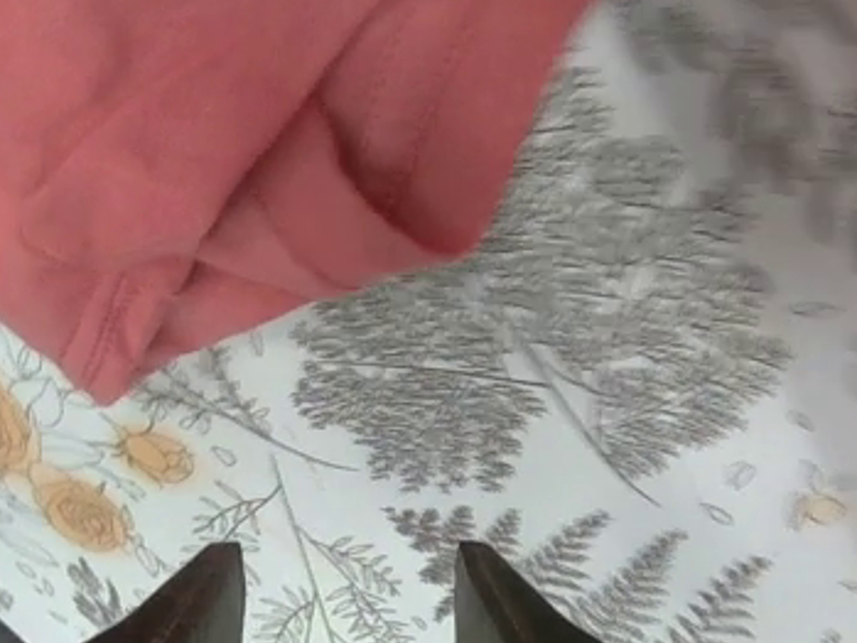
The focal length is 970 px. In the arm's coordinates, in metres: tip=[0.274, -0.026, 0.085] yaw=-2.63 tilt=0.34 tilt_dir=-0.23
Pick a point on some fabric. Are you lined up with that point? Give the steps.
Fabric: pixel (178, 92)
Going straight down, the gripper lands at: (442, 327)
Offset right in the image ≈ -0.048 m
Offset up in the image ≈ 0.052 m
Image right, in the arm's axes = (cos(yaw), sin(yaw)) = (cos(-2.63), sin(-2.63)) = (-0.872, -0.490)
Image up, in the arm's axes = (-sin(yaw), cos(yaw)) = (0.490, -0.872)
Move = offset right * image right + offset up * image up = -0.048 * (-0.872, -0.490) + 0.052 * (0.490, -0.872) = (0.067, -0.022) m
New position = tip + move = (0.274, -0.026) + (0.067, -0.022) = (0.341, -0.048) m
Distance to move = sqrt(0.067^2 + (-0.022)^2) = 0.071 m
Lined up (within 0.02 m)? 0.071 >= 0.02, so no
